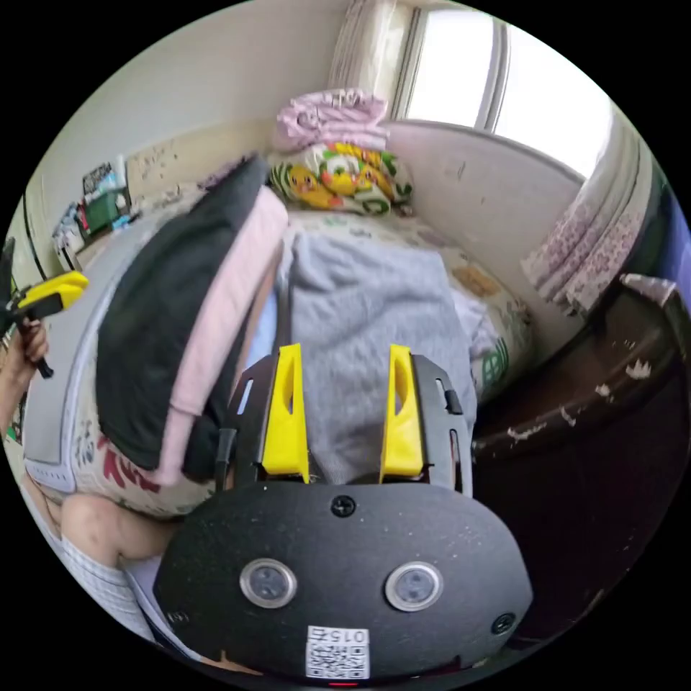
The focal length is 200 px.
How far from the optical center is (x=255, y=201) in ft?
0.62
